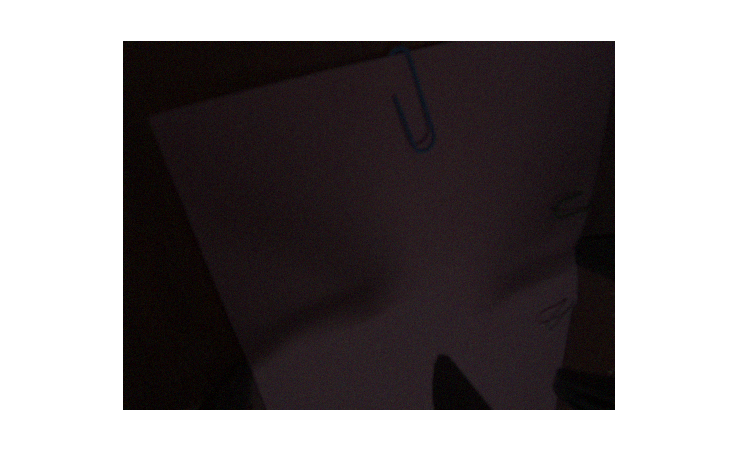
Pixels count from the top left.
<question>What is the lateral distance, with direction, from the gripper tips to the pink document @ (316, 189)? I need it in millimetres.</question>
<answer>Left 8 mm.</answer>
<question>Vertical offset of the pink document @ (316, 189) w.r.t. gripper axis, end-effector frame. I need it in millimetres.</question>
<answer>Up 48 mm.</answer>
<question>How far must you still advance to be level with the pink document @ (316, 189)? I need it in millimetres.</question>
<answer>Roughly 15 mm.</answer>
